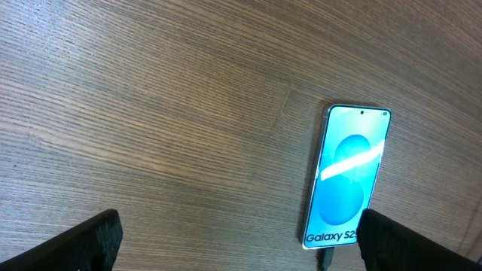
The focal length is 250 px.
Do we move right or left to line up with the phone?
right

From the fingertips, how far forward (along the gripper axis) is the phone, in metres?
0.123

